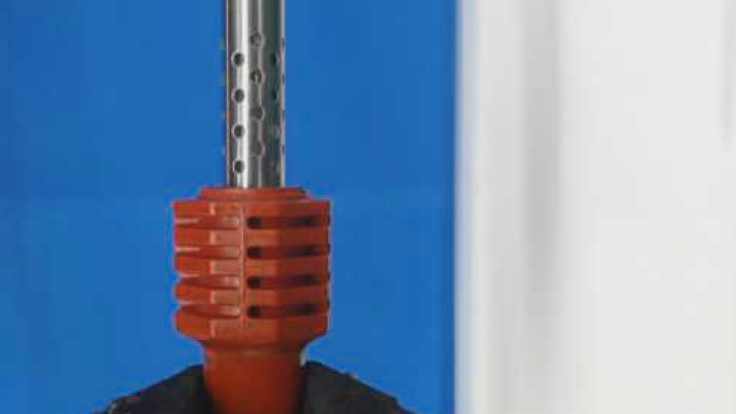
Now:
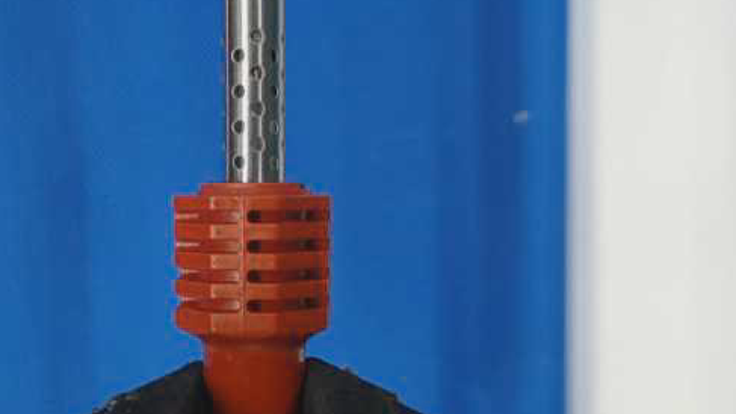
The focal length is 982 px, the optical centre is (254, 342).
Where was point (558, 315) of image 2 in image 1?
out of view
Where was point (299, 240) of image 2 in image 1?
moved
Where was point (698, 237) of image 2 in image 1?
out of view
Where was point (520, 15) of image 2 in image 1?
out of view
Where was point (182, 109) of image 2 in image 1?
out of view
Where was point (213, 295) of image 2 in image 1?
moved
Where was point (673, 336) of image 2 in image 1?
out of view
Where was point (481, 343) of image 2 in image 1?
out of view
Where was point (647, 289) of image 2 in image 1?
out of view
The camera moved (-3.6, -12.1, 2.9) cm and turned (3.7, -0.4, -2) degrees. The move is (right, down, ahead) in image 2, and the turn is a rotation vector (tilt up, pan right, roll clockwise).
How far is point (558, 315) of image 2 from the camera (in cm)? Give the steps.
Match in image 1: out of view, so can't triangulate
Estimated depth ≈ 25.5 cm
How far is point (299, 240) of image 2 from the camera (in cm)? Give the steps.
Match in image 1: it moved, so can't triangulate
Estimated depth ≈ 14.9 cm
